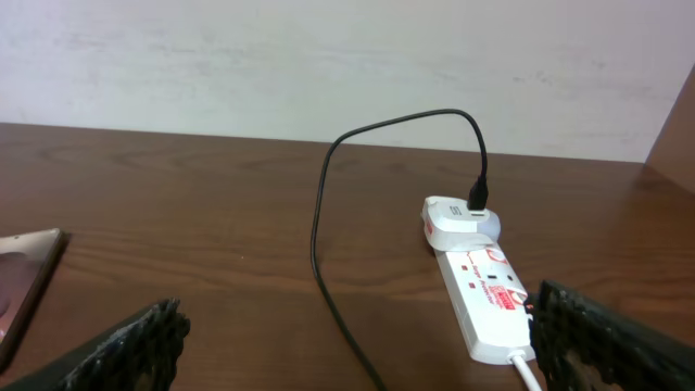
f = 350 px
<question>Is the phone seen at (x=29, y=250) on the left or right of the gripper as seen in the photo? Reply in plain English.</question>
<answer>To bring the tool in line with the phone seen at (x=29, y=250), nudge it left.</answer>
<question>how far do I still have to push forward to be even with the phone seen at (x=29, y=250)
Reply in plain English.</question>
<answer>Ignoring sideways offset, the phone seen at (x=29, y=250) is ahead of the fingertips along the gripper's pointing direction by 20.4 cm.</answer>
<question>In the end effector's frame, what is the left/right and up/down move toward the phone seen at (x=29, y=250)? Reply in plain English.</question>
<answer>To center the phone seen at (x=29, y=250) on the tool axis, the gripper moves 29.8 cm to the left and 11.4 cm down.</answer>
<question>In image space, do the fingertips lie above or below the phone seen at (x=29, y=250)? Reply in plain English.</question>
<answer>The fingertips appear below the phone seen at (x=29, y=250) in the camera image.</answer>
